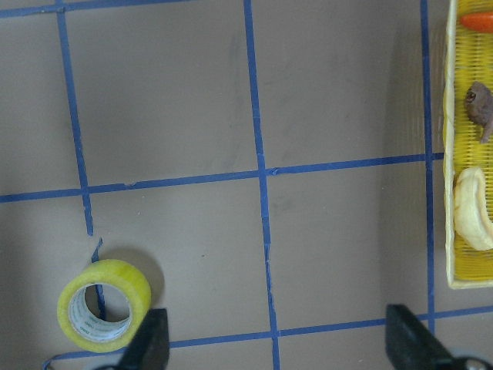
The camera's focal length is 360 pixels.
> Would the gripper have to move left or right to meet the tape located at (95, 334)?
For alignment with the tape, the direction of travel is left.
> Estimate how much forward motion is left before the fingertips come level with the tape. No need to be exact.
The forward distance from the fingertips along the tool axis to the tape is 30 cm.
